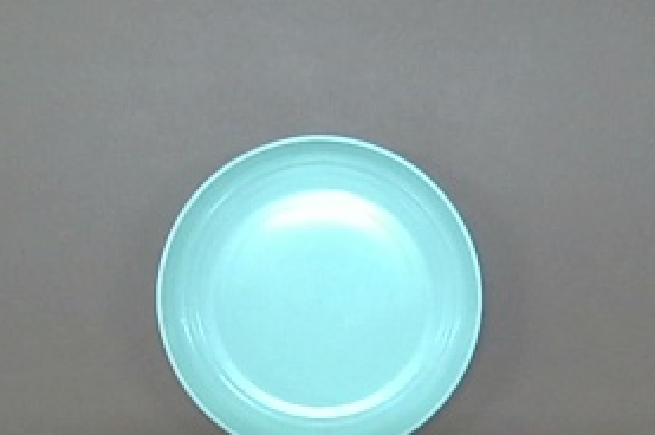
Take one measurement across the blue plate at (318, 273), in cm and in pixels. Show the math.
Real size ≈ 19.7 cm
Opposite edges: (157, 299), (481, 299)
Size in pixels = 481 − 157 = 324 px
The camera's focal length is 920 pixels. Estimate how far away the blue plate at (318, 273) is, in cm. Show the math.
Depth = focal length × real size / size in pixels = 920 × 19.7 / 324 = 55.9 cm
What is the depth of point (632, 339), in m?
0.58
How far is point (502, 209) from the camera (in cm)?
57.5
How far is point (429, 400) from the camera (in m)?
0.57
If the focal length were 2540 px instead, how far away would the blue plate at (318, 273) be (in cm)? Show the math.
Depth = focal length × real size / size in pixels = 2540 × 19.7 / 324 = 154.4 cm
